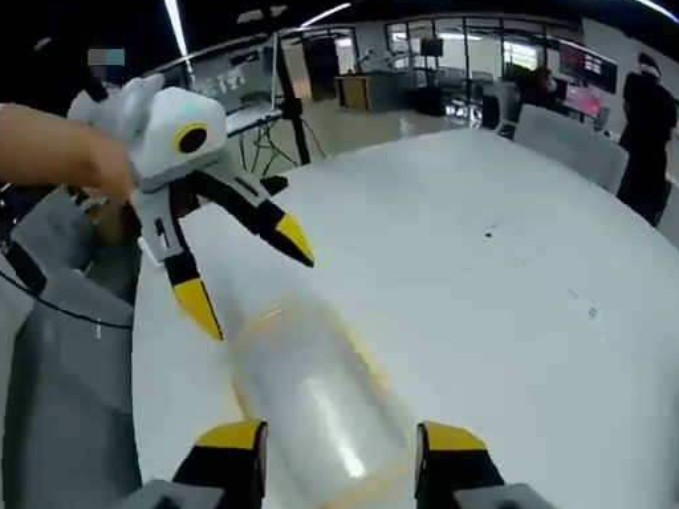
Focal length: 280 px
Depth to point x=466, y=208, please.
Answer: 18.8 in.
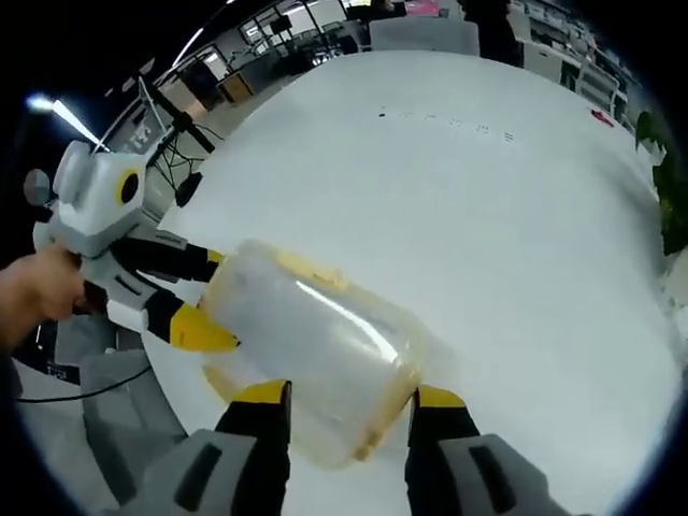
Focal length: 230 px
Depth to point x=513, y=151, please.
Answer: 8.4 in.
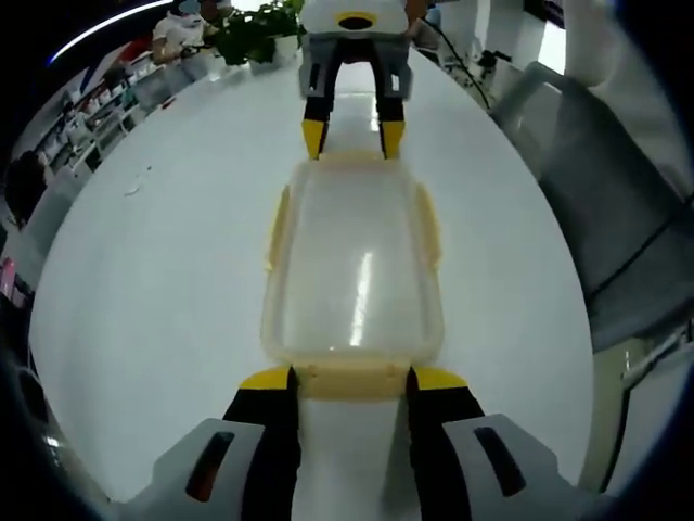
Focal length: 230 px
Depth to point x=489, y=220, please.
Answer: 7.1 in.
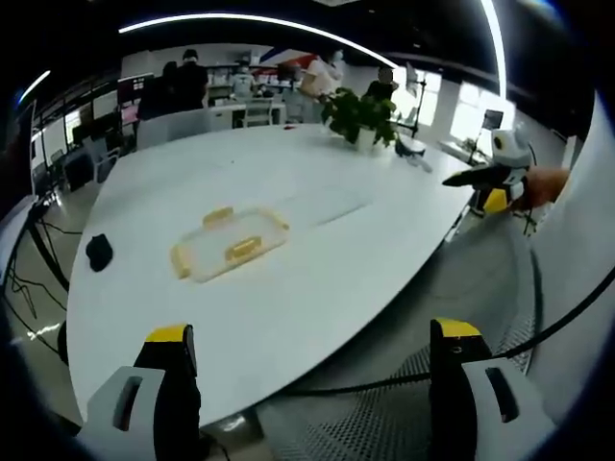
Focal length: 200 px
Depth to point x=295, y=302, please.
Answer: 10.0 in.
